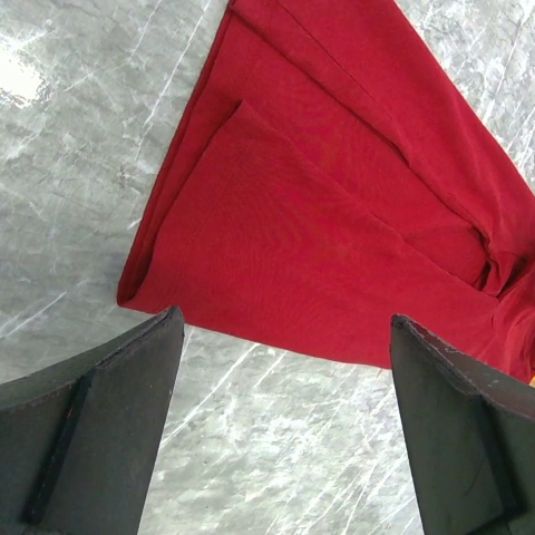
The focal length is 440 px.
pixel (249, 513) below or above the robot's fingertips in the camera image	below
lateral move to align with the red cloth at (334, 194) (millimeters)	27 to the right
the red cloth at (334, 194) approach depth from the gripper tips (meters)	0.167
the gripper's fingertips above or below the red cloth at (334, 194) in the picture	below
